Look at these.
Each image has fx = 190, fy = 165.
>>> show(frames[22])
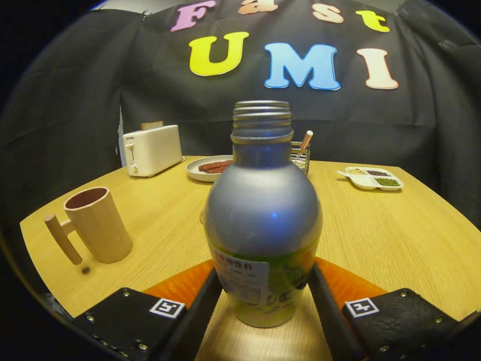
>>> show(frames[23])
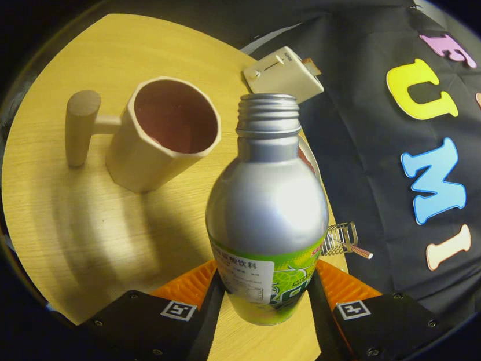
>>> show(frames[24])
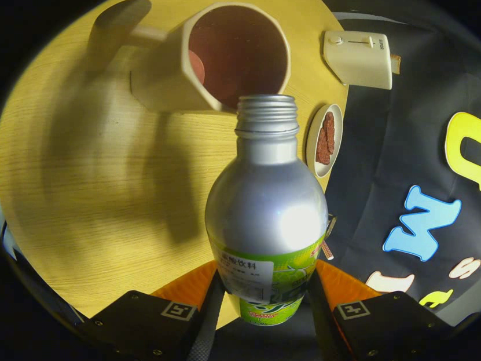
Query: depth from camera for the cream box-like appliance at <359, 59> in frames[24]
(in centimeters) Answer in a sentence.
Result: The depth is 26.3 cm.
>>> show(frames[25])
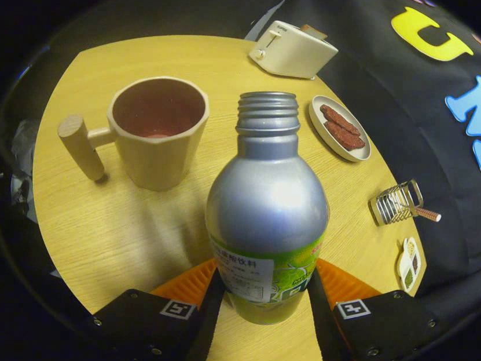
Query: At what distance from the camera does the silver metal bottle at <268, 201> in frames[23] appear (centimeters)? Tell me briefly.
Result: 7.4 cm, roughly.
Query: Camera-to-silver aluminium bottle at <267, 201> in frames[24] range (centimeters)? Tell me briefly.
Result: 7.5 cm.
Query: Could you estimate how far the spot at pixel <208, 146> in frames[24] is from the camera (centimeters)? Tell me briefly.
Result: 24.6 cm or so.
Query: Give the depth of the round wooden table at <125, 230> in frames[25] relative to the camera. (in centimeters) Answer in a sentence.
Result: I'd estimate 18.6 cm.
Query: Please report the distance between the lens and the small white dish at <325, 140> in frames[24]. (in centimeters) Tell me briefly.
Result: Approximately 44.4 cm.
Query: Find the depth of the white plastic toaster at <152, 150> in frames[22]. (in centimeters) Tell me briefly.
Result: Roughly 57.4 cm.
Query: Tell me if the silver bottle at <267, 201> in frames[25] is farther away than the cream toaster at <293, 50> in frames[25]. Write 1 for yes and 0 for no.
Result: 0
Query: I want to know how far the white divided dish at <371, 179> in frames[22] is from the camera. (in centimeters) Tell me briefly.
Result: 38.4 cm from the camera.
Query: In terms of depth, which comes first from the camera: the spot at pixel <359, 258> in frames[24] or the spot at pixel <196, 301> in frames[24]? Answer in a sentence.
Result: The spot at pixel <196, 301> in frames[24] is closest.
